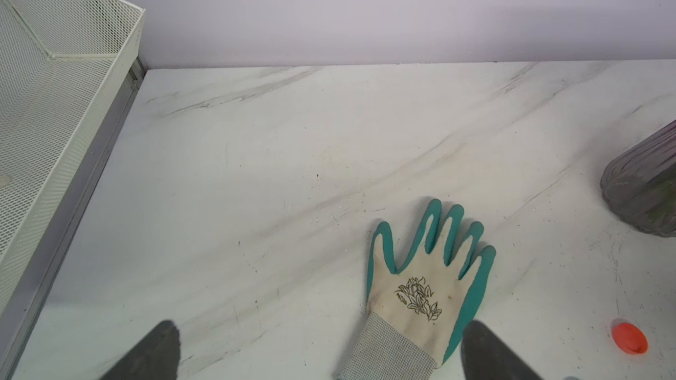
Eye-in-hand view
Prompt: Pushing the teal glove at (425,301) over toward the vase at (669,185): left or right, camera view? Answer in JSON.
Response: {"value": "right"}

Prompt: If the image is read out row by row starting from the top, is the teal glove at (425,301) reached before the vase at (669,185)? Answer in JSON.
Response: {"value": "no"}

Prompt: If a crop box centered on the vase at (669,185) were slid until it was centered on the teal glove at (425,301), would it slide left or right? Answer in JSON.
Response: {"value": "left"}

